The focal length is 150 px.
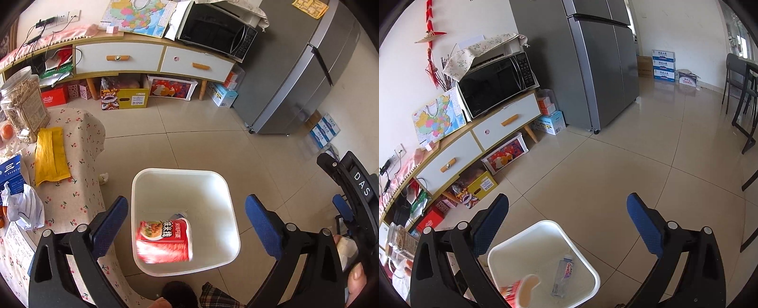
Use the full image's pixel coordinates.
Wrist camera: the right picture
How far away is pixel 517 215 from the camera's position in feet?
2.182

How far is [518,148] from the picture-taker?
1.021 metres

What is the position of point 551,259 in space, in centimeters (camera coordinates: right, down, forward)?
(-6.0, 36.8, 41.8)

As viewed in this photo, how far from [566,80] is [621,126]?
1.742 ft

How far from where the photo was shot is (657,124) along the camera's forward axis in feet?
3.195

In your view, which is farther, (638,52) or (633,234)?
(638,52)

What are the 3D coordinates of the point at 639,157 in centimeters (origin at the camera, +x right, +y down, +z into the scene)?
(41.0, 1.5, 78.1)

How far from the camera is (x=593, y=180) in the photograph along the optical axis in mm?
744

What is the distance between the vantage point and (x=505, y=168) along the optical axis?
3.191 feet

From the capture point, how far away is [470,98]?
0.609 m

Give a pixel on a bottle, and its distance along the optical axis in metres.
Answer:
(562, 276), 0.373 metres

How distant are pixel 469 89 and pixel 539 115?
0.543 meters

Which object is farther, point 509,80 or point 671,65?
point 671,65

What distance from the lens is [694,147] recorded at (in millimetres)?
701

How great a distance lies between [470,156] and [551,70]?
0.793m

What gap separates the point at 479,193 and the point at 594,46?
114.4cm

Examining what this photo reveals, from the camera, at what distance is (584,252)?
47.6cm

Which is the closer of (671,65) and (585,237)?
(585,237)
